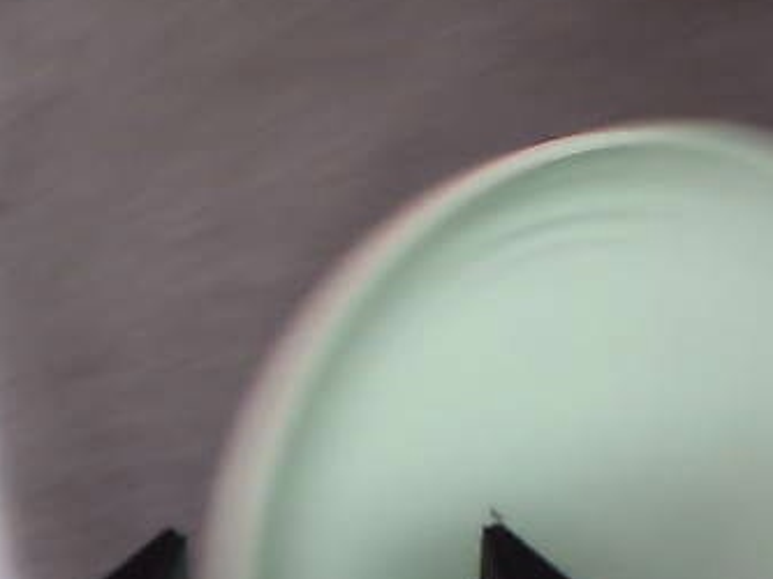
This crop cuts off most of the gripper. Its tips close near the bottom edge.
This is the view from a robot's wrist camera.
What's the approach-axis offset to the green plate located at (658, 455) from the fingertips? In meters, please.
Approx. 0.118 meters
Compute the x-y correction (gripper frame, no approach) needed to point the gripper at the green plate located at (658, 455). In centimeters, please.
Right 7.8 centimeters, then down 5.1 centimeters
